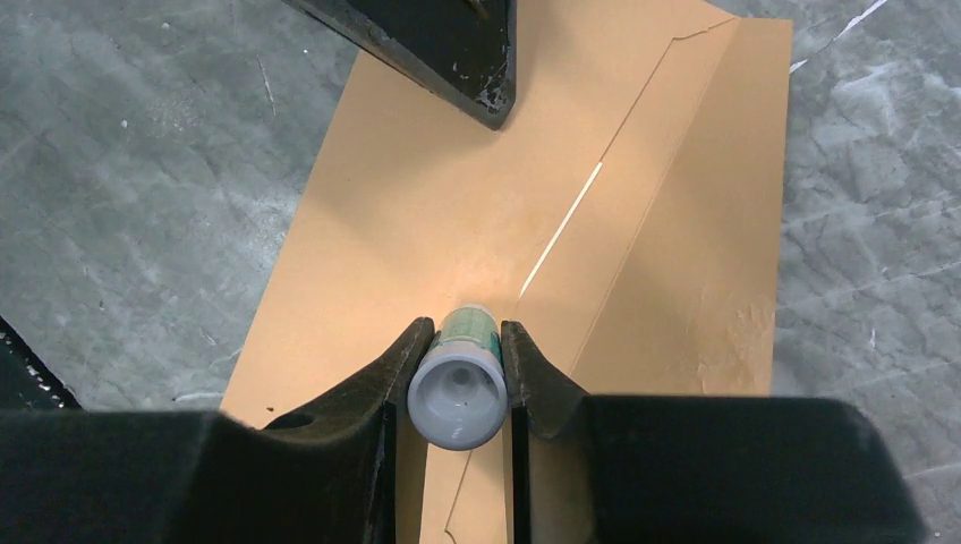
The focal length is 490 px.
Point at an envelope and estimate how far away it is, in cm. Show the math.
Pixel: (585, 220)
Opposite edges: (294, 220), (781, 188)
Span in the image = √((781 − 294)² + (220 − 188)²) = 488 px
Real span ≈ 16.8 cm
Distance = focal length × real span ÷ span in the image = 490 × 16.8 ÷ 488 = 16.9 cm
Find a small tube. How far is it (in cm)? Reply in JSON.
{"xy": [458, 388], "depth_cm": 11.4}
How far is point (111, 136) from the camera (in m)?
0.168
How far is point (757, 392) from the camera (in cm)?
18.1
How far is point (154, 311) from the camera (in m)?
0.175
